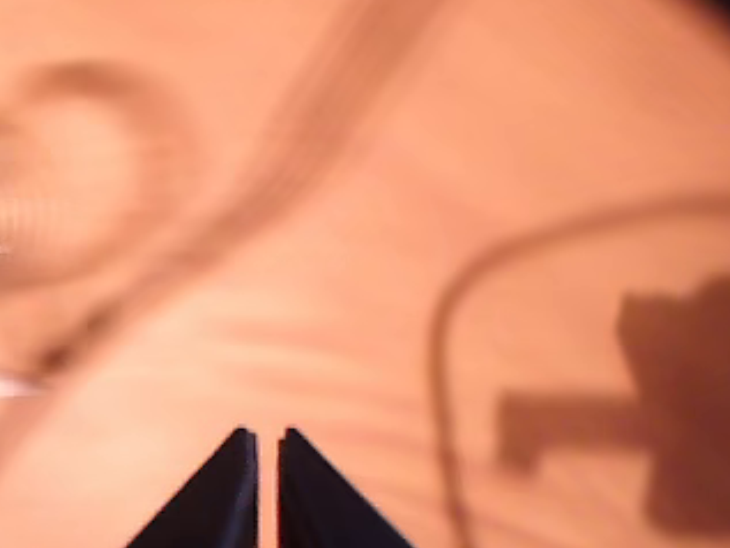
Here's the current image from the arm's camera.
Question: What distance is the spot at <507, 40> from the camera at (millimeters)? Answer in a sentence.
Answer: That's 293mm.

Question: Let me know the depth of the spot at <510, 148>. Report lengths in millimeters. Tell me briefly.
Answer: Depth: 292mm.

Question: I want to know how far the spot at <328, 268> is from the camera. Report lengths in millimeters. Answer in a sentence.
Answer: That's 296mm.

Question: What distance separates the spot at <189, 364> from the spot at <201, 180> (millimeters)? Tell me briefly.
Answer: Looks like 54mm.

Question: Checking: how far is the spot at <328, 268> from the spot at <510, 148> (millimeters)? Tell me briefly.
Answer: 60mm

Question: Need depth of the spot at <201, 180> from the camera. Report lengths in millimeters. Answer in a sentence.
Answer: The spot at <201, 180> sits about 300mm away.

